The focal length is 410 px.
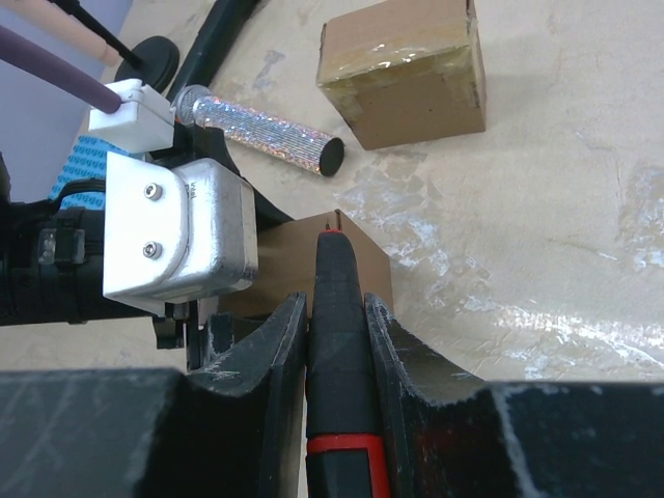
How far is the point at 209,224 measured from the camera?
12.7 cm

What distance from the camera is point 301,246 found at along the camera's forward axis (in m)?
0.26

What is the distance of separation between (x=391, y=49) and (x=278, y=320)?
240 millimetres

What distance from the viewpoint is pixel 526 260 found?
30.1 centimetres

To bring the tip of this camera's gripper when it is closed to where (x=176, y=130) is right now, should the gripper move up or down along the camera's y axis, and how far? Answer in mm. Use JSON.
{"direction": "up", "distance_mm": 60}

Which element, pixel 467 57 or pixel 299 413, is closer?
pixel 299 413

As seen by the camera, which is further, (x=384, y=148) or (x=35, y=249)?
(x=384, y=148)

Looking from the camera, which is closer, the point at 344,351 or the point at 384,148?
the point at 344,351

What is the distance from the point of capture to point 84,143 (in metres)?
0.57

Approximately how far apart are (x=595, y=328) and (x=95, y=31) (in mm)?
634

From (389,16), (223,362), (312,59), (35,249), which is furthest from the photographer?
(312,59)

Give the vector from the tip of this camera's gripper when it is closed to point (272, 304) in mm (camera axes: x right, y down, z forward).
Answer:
(-41, 13, 108)

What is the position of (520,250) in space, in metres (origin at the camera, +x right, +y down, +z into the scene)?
(0.135, -0.004, 0.305)

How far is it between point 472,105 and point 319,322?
0.26 m

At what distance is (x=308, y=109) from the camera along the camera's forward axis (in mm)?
440

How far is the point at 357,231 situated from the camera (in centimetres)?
28.4

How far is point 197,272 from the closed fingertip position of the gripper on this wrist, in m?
0.05

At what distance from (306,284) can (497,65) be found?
27.0cm

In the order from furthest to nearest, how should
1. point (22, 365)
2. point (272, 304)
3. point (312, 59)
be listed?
point (22, 365), point (312, 59), point (272, 304)

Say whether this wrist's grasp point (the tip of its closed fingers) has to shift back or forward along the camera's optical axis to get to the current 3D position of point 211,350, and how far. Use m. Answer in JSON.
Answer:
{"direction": "forward", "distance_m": 0.027}

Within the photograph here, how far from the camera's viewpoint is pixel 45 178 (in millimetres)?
624

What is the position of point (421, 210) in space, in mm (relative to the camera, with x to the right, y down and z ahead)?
(70, -38, 348)

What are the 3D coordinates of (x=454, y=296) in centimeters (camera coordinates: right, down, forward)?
(8.8, 3.2, 31.4)

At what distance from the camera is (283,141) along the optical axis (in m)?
0.39

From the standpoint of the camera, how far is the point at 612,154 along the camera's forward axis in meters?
0.30

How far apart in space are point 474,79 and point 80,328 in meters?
0.50

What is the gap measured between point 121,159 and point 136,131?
0.85 inches
